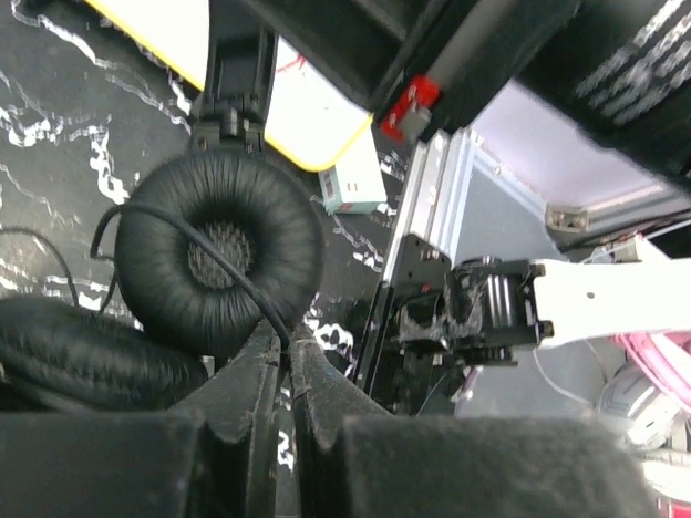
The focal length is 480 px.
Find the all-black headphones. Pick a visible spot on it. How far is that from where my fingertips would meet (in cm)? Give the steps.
Where the fingertips would meet: pixel (283, 327), depth: about 14.9 cm
All-black headphones: pixel (66, 360), depth: about 11.6 cm
Forward = object depth - fingertip depth = 11.6 - 14.9 = -3.3 cm
Right of the fingertips: about -5.2 cm
Down from the fingertips: about 0.4 cm
Straight-line distance = sqrt(forward^2 + right^2 + down^2) = sqrt((-3.3)^2 + (-5.2)^2 + 0.4^2) = 6.2 cm
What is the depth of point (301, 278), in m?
0.15
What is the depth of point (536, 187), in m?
0.68
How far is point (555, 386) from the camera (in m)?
0.60
